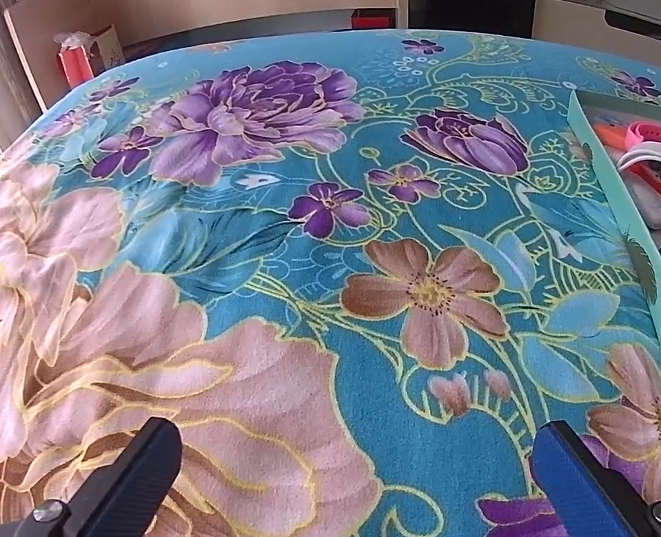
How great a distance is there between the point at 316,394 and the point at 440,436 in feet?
0.17

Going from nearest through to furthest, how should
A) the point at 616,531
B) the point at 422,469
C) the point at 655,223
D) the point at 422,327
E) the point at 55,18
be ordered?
the point at 616,531
the point at 422,469
the point at 422,327
the point at 655,223
the point at 55,18

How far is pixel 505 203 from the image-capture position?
0.23 meters

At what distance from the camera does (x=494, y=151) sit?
274mm

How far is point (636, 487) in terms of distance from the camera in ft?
0.38

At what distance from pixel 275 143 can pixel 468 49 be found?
0.829 ft

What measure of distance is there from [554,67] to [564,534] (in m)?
0.43

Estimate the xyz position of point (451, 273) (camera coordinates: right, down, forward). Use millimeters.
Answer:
(59, 2, 200)

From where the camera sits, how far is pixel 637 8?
0.98 m

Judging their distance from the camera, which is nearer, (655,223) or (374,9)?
(655,223)

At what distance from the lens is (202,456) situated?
0.493ft

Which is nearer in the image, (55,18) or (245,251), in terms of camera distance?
(245,251)

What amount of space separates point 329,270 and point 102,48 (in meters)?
1.42

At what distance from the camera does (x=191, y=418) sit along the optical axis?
0.16 metres

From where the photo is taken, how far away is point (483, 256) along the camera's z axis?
206 mm

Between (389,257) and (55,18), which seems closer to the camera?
(389,257)

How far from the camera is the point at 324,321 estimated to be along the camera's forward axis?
0.613ft

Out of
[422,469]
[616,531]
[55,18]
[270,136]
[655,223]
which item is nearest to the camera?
[616,531]

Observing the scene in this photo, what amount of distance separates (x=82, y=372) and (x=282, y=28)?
1.69 m

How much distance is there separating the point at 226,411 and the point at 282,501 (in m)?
0.04

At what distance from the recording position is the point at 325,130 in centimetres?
30.4

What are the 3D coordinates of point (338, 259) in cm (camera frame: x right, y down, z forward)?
(0.4, -0.4, 21.2)

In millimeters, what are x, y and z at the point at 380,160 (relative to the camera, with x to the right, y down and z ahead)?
(32, -72, 272)
